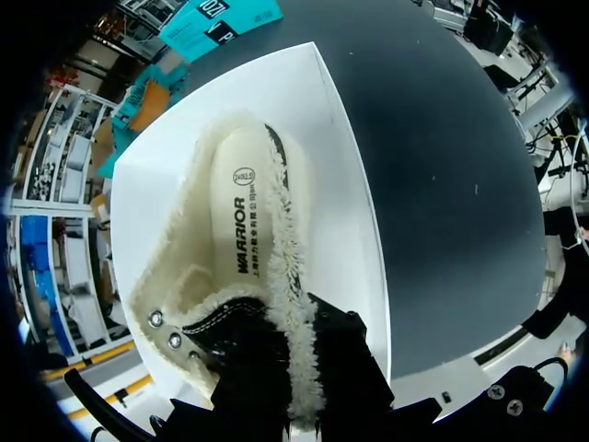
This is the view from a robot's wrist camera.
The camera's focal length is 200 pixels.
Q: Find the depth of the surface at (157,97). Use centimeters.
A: 97.5
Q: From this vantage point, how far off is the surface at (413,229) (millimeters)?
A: 210
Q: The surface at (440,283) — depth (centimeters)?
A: 19.7
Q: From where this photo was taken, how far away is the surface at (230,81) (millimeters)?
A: 125
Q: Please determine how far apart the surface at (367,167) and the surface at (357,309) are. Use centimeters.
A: 17.9
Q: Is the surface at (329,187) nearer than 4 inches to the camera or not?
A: no
